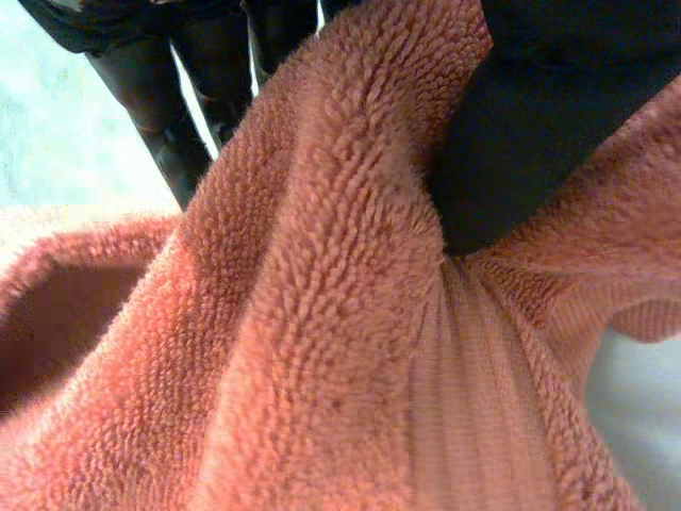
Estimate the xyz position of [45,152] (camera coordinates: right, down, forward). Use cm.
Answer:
(-32.4, -11.6, 45.3)

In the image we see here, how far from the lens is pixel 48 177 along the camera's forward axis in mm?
460

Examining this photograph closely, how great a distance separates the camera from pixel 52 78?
439 mm

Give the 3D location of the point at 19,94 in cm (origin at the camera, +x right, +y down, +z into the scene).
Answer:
(-33.6, -17.2, 43.3)

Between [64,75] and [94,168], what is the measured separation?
100 millimetres

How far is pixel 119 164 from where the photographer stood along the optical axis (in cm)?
48.2

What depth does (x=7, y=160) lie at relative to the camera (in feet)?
1.453

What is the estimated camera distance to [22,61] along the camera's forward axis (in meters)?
0.427

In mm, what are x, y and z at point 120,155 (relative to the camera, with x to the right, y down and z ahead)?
(-256, -120, 481)

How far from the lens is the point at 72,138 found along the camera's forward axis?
0.459 metres

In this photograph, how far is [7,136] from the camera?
1.437 feet

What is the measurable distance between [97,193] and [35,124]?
0.090 metres

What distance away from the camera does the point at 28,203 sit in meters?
0.459

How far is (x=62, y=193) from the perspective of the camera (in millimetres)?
468
